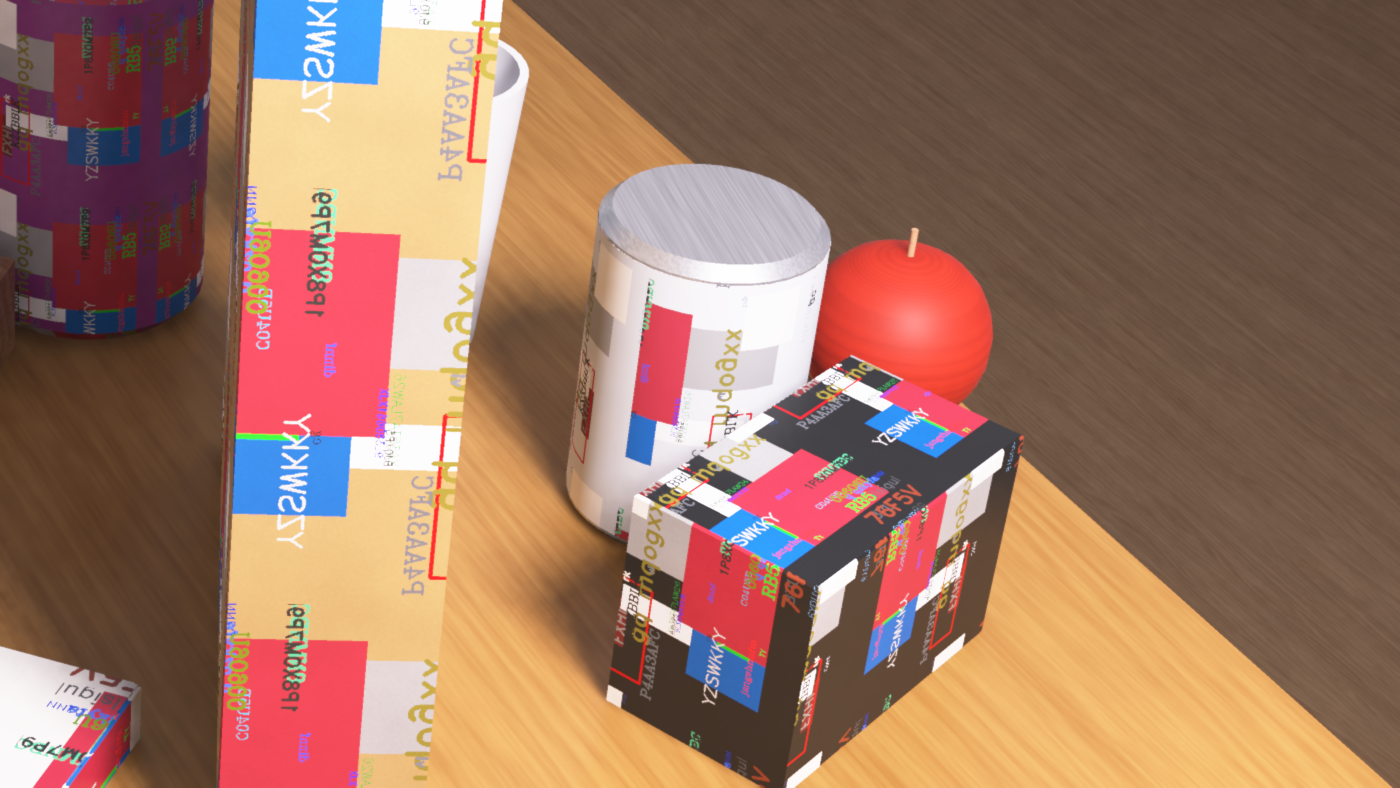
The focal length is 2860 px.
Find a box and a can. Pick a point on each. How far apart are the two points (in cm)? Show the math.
Box: at (810, 570), depth ≈ 80.1 cm
Can: at (688, 325), depth ≈ 88.1 cm
Offset in the image plane ≈ 7.8 cm
Depth offset = 88.1 − 80.1 = 8.0 cm
Total distance = √(offset in the image plane² + depth offset²) = √(7.8² + 8.0²) = 11.2 cm
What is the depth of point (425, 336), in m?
0.693
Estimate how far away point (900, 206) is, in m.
2.819
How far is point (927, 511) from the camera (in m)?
0.837
